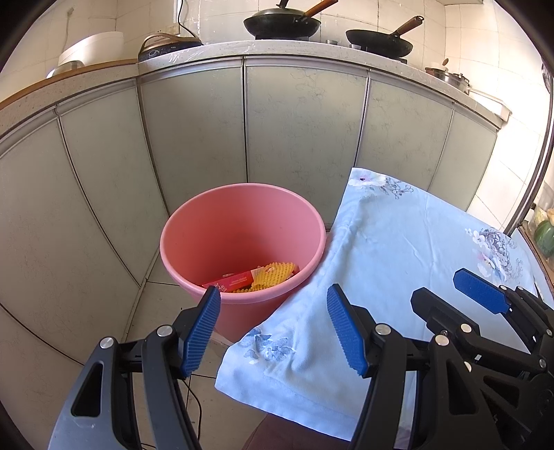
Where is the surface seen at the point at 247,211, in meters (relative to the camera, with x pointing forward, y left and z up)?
(0.381, 0.051, 0.042)

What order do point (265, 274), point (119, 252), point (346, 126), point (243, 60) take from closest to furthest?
point (265, 274) → point (243, 60) → point (119, 252) → point (346, 126)

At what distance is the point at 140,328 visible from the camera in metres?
0.588

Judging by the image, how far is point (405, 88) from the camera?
0.490 meters

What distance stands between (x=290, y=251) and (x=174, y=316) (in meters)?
0.513

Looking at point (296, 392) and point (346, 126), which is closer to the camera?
point (296, 392)

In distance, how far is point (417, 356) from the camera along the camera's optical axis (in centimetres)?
5.9

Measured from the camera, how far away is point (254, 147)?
68.2 cm

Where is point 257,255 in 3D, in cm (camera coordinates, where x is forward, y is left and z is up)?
(44.0, 3.7, -4.2)

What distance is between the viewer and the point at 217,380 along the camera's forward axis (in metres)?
0.155

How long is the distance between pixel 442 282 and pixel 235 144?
691 mm

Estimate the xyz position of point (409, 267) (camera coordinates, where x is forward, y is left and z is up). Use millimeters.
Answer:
(244, -180, -43)

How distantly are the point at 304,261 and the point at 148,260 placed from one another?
0.655 m

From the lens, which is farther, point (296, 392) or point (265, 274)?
point (265, 274)

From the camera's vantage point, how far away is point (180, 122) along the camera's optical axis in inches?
23.82

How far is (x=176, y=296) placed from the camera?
2.293 feet

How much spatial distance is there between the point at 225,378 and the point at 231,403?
47.0cm

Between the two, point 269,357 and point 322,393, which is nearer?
point 322,393

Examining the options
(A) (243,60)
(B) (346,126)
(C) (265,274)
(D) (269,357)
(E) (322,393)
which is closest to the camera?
(E) (322,393)

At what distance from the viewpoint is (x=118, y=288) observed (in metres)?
0.521

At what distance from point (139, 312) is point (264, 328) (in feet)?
2.238

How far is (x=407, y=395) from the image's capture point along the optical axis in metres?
0.129

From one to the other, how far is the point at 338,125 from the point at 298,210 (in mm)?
465
